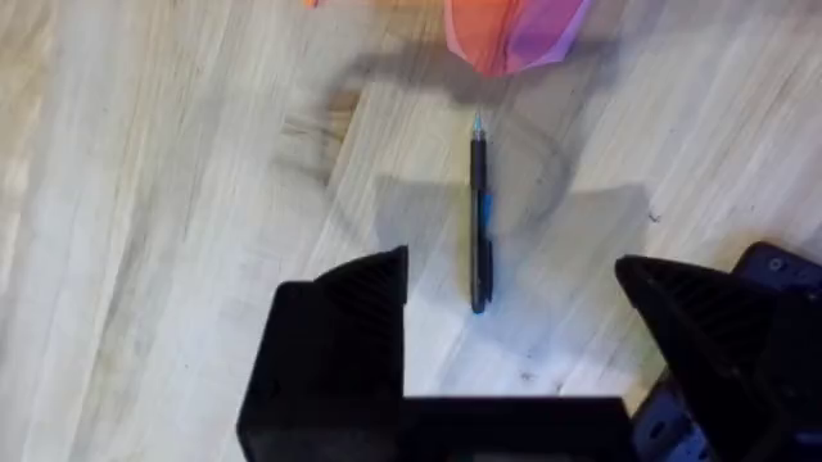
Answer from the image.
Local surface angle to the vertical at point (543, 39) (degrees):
24
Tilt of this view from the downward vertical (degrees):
16
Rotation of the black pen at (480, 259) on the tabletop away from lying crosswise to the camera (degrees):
88
